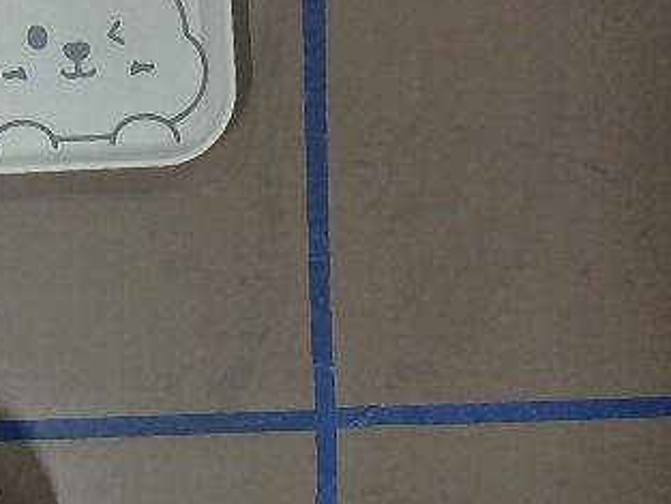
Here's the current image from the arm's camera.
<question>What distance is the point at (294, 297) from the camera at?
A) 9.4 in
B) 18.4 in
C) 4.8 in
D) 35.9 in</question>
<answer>B) 18.4 in</answer>
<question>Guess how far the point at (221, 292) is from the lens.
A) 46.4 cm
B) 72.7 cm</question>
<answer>A) 46.4 cm</answer>
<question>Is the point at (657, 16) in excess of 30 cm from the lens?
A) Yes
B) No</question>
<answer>A) Yes</answer>
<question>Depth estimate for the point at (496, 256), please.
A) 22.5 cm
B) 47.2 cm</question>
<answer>B) 47.2 cm</answer>
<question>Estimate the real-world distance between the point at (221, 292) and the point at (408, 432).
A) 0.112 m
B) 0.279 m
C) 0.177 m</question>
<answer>A) 0.112 m</answer>
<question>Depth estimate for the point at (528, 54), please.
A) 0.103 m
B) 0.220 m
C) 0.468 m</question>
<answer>C) 0.468 m</answer>
